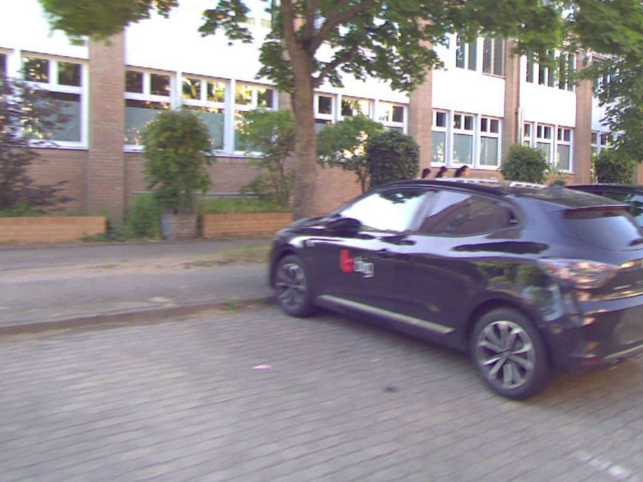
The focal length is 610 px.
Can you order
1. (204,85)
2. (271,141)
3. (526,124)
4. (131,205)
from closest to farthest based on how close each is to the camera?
(131,205), (271,141), (204,85), (526,124)

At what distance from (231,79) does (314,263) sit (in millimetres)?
13165

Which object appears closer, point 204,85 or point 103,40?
point 103,40

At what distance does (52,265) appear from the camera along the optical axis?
8459 mm

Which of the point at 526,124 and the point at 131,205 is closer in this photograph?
the point at 131,205

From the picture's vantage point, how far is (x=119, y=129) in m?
15.8

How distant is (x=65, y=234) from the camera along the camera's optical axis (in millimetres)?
11158

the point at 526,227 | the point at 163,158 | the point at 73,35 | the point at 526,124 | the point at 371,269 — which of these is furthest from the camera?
the point at 526,124

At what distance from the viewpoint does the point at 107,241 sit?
36.8 feet

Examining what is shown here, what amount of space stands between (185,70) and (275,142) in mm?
4641

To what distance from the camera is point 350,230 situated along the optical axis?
5.44 metres

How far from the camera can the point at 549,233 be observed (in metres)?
4.02

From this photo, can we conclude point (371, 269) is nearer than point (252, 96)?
Yes

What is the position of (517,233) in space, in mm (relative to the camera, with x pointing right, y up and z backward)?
(1412, 50, -4253)

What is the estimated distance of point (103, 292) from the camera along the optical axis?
6.45 m

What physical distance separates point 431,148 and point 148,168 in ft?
42.0

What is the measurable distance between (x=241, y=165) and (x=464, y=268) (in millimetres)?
14347

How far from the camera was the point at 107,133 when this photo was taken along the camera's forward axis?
15.6 metres

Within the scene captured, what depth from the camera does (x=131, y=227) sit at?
44.0ft

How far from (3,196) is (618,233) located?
11267 mm

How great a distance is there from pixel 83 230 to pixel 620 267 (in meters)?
9.64

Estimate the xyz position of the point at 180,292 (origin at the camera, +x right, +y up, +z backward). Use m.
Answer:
(-1.44, -0.51, -6.53)

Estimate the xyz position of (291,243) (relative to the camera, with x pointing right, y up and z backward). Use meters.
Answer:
(-0.28, -0.02, -6.10)
